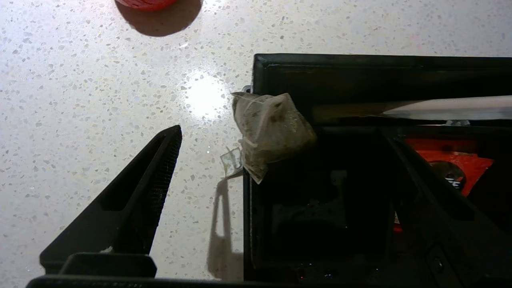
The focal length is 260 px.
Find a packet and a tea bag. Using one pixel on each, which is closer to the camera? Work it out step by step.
Packet: at (451, 167), depth ≈ 16.8 cm
Tea bag: at (271, 131), depth ≈ 10.9 cm
Comparison: 10.9 < 16.8
Answer: tea bag
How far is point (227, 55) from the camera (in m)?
0.213
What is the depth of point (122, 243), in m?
0.067
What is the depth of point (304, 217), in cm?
20.0
